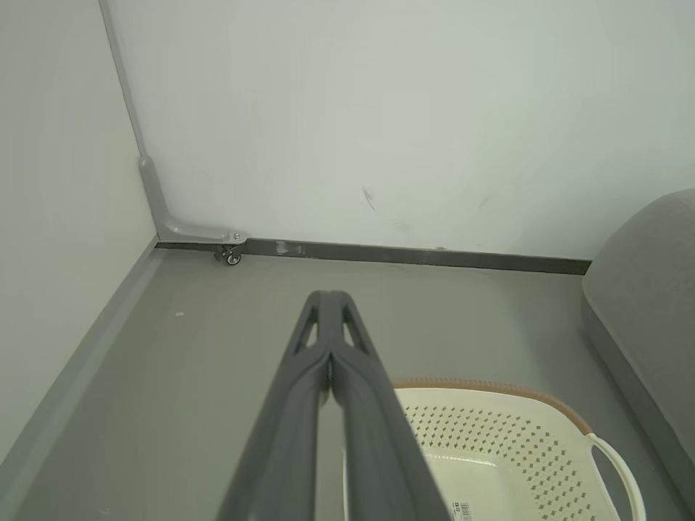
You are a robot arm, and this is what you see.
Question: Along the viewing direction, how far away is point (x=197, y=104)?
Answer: about 689 millimetres

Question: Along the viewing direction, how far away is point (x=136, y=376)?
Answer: about 624 millimetres

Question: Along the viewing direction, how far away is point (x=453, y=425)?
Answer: about 502 millimetres

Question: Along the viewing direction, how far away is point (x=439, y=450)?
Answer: about 528 millimetres

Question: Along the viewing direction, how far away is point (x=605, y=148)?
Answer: about 727 millimetres

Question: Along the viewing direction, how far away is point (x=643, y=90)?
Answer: about 652 millimetres

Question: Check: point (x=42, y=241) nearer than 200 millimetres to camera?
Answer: no

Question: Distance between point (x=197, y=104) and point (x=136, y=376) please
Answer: about 534 millimetres

